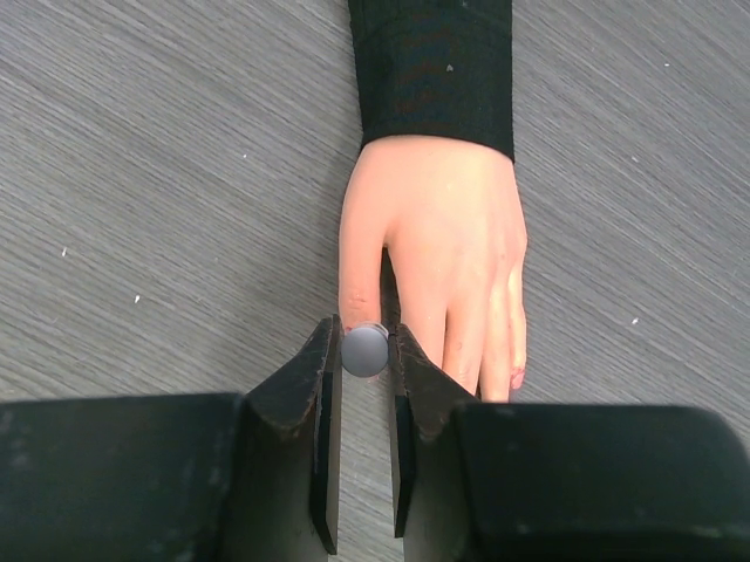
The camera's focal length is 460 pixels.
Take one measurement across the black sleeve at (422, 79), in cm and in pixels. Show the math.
Real size ≈ 6.7 cm
Endpoints: (358, 79), (511, 79)
Size in the image = 511 - 358 = 153 px
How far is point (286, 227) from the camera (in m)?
0.21
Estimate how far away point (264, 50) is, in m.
0.21
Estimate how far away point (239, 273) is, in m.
0.20
